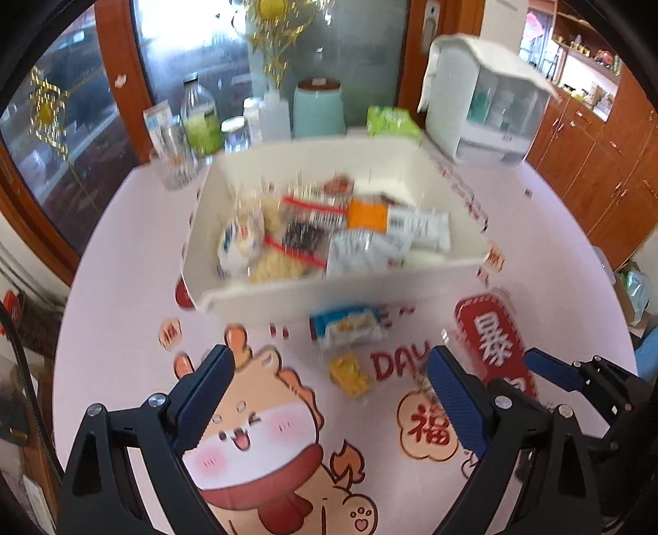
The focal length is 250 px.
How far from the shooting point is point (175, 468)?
4.0 cm

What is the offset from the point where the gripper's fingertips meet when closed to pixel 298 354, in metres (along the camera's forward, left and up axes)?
(0.129, 0.030, -0.046)

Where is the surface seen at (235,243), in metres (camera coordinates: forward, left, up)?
(0.264, 0.101, 0.040)

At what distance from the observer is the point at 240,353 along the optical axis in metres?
0.258

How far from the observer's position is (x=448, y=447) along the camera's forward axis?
0.201 meters

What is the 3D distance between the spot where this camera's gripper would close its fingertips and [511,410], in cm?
9.5

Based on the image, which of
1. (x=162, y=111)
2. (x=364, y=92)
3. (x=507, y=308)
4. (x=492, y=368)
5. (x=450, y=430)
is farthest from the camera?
(x=364, y=92)

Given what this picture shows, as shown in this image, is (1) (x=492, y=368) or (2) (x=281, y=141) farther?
(2) (x=281, y=141)

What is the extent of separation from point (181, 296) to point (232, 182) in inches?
7.60

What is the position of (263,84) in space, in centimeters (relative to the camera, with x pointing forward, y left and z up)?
(42.9, 14.2, 43.5)

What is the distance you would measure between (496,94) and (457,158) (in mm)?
183

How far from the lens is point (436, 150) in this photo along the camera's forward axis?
1.629ft

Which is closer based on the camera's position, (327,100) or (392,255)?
(392,255)

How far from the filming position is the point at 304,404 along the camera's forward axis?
23.2 cm

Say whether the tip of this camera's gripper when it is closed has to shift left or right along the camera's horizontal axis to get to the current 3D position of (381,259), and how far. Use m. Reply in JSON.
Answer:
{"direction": "right", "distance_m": 0.049}

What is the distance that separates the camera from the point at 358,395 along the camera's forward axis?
8.67 inches

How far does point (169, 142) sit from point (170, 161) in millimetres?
44

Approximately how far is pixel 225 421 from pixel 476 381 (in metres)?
0.240

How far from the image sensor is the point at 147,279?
0.307 m

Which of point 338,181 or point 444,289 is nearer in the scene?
point 444,289

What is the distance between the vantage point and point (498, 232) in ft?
1.191

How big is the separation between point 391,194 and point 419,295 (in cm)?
20.0

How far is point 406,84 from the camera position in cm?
45.7

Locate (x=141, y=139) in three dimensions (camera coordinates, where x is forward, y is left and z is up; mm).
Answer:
(423, 456, 342)

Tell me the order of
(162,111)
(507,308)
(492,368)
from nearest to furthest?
(492,368) → (507,308) → (162,111)

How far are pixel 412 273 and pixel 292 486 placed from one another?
0.238 m

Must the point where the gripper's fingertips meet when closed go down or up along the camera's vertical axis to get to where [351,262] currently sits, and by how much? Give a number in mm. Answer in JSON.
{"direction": "up", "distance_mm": 50}
